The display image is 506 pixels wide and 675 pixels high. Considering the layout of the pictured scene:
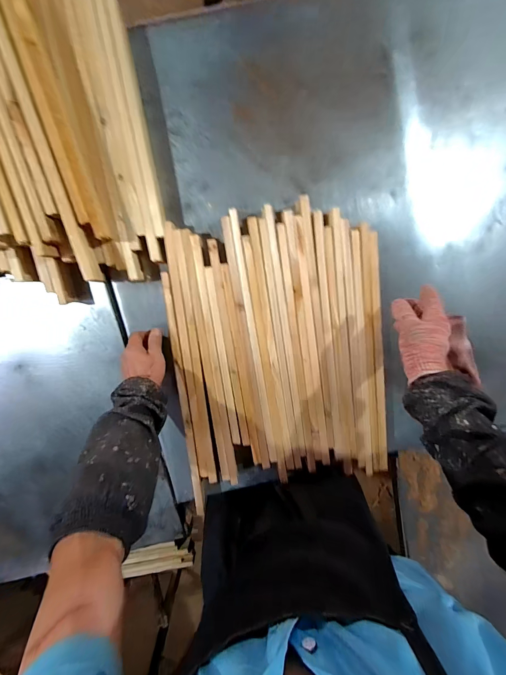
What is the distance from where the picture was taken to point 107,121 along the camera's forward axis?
515 millimetres

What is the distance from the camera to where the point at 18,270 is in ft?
1.803

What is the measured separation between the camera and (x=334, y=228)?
563 millimetres

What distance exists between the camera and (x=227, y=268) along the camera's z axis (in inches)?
22.40

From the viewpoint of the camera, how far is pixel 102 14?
48.7 cm

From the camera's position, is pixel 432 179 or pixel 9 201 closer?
pixel 9 201

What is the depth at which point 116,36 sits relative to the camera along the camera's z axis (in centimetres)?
49.7

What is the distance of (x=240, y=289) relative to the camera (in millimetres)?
575

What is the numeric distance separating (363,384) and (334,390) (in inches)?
2.34

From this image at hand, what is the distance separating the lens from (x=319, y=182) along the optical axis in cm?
60.0

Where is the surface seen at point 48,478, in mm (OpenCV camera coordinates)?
(-444, 306, 667)

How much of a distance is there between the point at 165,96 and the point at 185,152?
99 millimetres

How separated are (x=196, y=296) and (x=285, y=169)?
302mm

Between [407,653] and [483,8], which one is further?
[483,8]

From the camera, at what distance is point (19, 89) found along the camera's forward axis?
17.99 inches

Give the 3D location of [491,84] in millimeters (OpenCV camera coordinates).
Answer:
(461, -488, 591)

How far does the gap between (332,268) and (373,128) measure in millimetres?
285

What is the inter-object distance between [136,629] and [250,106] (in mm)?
1404

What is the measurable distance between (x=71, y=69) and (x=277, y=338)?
56.3 centimetres

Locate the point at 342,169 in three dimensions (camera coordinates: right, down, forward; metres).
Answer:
(0.175, -0.329, 0.599)

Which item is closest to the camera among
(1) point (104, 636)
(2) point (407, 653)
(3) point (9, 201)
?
(2) point (407, 653)

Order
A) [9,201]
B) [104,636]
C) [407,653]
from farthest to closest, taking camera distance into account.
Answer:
[9,201], [104,636], [407,653]
